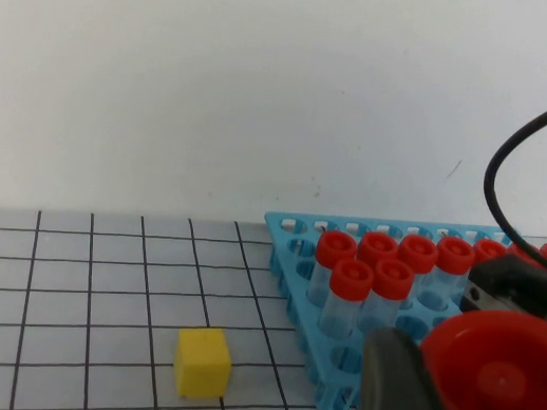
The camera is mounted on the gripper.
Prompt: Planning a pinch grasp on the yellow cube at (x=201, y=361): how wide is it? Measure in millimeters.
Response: Approx. 45 millimeters.

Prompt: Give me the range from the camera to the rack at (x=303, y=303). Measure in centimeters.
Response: Approx. 53.8 centimeters.

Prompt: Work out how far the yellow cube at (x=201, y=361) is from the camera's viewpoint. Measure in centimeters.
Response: Approx. 47.9 centimeters.

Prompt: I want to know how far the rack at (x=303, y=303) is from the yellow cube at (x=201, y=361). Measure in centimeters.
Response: Approx. 10.7 centimeters.

